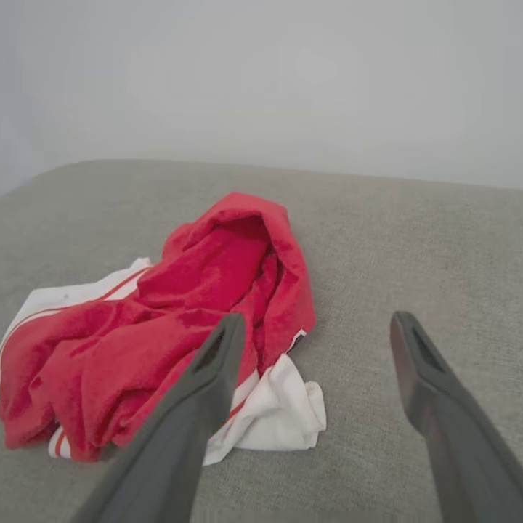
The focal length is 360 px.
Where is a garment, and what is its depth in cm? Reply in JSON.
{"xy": [105, 336], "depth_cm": 19.3}
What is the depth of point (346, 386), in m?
0.221
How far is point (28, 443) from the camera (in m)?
0.230
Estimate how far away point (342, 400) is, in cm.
21.5
